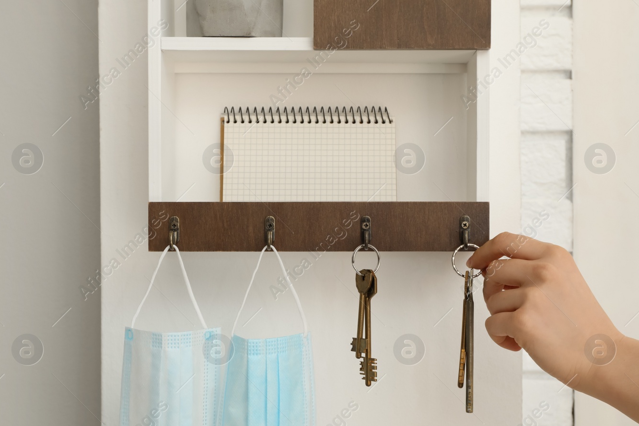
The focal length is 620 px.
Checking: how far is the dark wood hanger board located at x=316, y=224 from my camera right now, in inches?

20.1 inches or so.

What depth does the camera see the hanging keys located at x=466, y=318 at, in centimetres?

53.0 centimetres from the camera.

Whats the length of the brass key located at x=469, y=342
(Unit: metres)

It comes to about 0.120 metres.

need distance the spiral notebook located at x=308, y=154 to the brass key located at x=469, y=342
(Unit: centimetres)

Somewhere around 21.8 centimetres.

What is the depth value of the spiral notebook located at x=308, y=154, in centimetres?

The camera is 56.2 centimetres from the spiral notebook located at x=308, y=154.

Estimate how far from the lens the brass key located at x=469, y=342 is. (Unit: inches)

20.7 inches.

